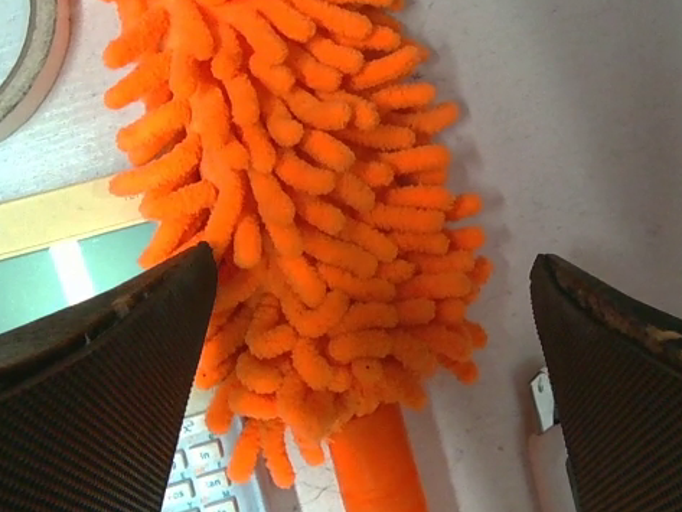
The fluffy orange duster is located 0.038 metres from the end effector's fingertips.
